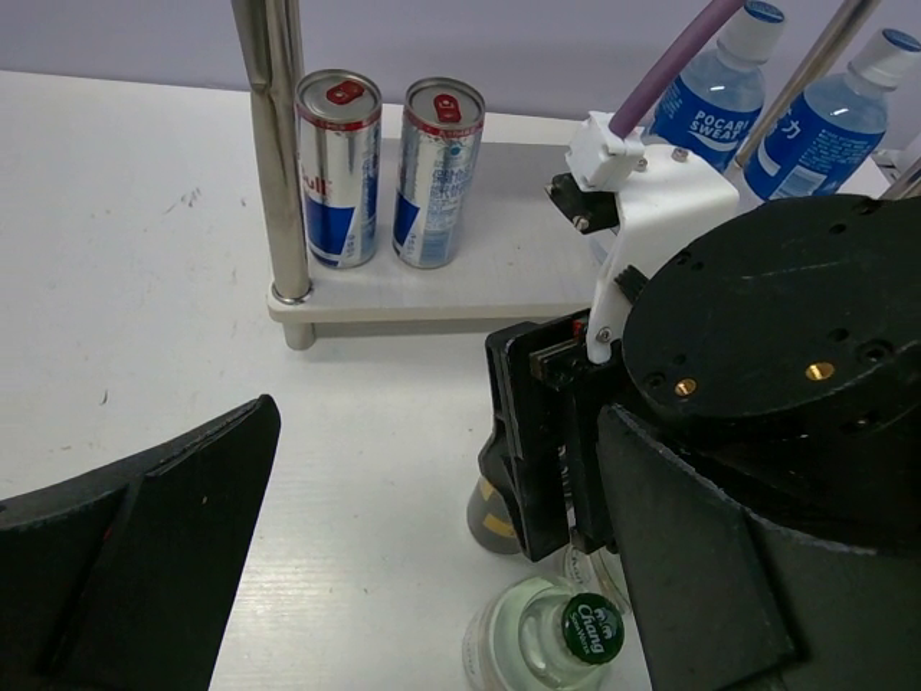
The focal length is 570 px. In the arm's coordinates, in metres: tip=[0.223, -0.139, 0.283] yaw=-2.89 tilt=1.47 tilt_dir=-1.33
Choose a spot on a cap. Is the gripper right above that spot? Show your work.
Cap: at (890, 53)
Where the gripper would land: (372, 601)
Gap right in the picture ≈ 0.262 m
Gap up in the picture ≈ 0.267 m
Picture right, in the arm's axes = (cos(yaw), sin(yaw)) = (cos(-2.89), sin(-2.89)) = (-0.969, -0.249)
Picture up, in the arm's axes = (-sin(yaw), cos(yaw)) = (0.249, -0.969)
Move = gap right · picture right + gap up · picture up = 0.262 · (-0.969, -0.249) + 0.267 · (0.249, -0.969) = (-0.187, -0.324) m
Target = tip + move = (0.223, -0.139) + (-0.187, -0.324) = (0.036, -0.463) m
Length of the move = √((-0.187)² + (-0.324)²) = 0.374 m
Lined up (within 0.02 m)? 0.374 ≥ 0.02, so no
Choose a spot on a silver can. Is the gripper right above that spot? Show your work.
Silver can: at (337, 101)
Where the gripper would land: (372, 601)
Gap right in the picture ≈ -0.059 m
Gap up in the picture ≈ 0.242 m
Picture right, in the arm's axes = (cos(yaw), sin(yaw)) = (cos(-2.89), sin(-2.89)) = (-0.969, -0.249)
Picture up, in the arm's axes = (-sin(yaw), cos(yaw)) = (0.249, -0.969)
Move = gap right · picture right + gap up · picture up = -0.059 · (-0.969, -0.249) + 0.242 · (0.249, -0.969) = (0.117, -0.220) m
Target = tip + move = (0.223, -0.139) + (0.117, -0.220) = (0.340, -0.359) m
Length of the move = √(0.117² + (-0.220)²) = 0.249 m
Lined up (within 0.02 m)? 0.249 ≥ 0.02, so no
